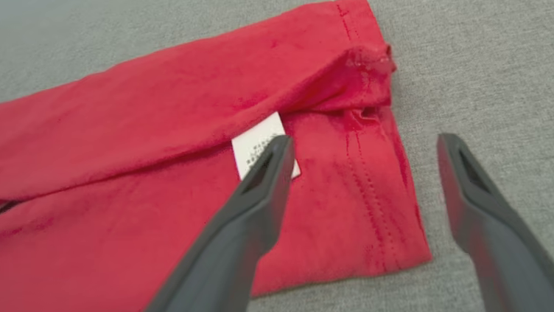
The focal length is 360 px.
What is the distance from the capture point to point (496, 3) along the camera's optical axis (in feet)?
0.595

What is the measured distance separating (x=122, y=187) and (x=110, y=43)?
0.161m

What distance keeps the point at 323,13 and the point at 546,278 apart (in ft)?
0.577

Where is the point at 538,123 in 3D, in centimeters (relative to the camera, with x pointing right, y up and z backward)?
(11.2, 1.3, -13.7)

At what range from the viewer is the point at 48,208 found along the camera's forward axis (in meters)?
0.201

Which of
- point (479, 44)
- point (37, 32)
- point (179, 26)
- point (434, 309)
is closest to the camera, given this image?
point (434, 309)

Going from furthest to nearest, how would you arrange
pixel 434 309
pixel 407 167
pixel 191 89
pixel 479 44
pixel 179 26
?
1. pixel 179 26
2. pixel 191 89
3. pixel 479 44
4. pixel 407 167
5. pixel 434 309

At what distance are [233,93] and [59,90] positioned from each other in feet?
0.454

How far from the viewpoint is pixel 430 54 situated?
17.9 cm

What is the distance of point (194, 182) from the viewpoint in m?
0.182

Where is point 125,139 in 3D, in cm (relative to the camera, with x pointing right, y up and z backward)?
(-7.8, 1.0, -21.0)

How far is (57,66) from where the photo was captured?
313 mm

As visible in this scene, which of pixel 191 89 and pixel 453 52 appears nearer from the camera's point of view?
pixel 453 52

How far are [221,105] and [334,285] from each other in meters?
0.105

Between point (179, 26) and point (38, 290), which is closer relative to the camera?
point (38, 290)

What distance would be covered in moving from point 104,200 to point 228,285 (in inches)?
5.63

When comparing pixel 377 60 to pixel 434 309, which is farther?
pixel 377 60

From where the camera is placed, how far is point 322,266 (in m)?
0.140

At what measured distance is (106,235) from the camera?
18.6 cm

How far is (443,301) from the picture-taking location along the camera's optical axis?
12.4 centimetres

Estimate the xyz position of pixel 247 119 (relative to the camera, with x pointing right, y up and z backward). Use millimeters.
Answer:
(-13, 17, -179)

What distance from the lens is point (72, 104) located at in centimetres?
24.6

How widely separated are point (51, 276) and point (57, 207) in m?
0.032
